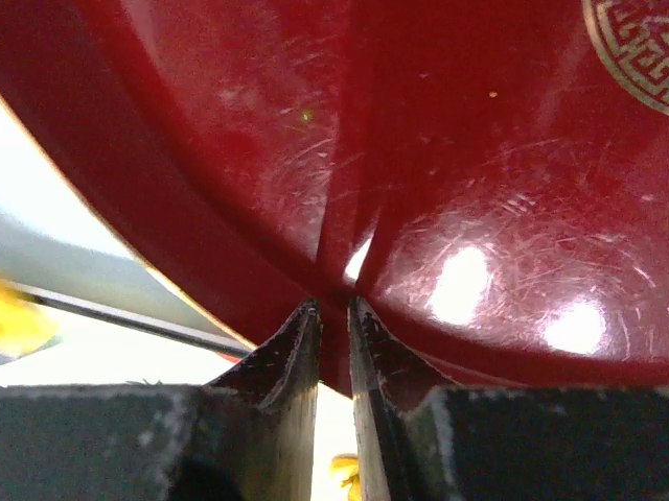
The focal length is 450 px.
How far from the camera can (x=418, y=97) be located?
9.6 cm

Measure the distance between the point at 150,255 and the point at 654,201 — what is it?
12.2 centimetres

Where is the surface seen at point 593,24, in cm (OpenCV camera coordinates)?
(4.7, -4.1, 8.1)

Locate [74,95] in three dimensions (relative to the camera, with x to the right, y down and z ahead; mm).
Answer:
(-58, -35, 100)

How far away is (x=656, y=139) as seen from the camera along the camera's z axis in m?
0.091

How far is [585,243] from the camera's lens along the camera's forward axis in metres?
0.111

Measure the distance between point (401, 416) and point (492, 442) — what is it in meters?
0.012

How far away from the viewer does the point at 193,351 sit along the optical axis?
8.17 inches

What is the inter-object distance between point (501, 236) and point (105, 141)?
0.100 m

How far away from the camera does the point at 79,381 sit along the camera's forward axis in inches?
10.94

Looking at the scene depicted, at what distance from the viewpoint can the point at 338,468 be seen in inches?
10.49

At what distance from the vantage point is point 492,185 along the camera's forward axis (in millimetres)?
105

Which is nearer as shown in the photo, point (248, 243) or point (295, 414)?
point (295, 414)

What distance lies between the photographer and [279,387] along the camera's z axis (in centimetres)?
7.3

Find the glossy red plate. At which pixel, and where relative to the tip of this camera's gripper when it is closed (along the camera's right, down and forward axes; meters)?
(514,188), offset (0.042, -0.032, -0.045)

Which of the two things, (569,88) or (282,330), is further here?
(282,330)

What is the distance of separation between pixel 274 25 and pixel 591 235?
0.288ft
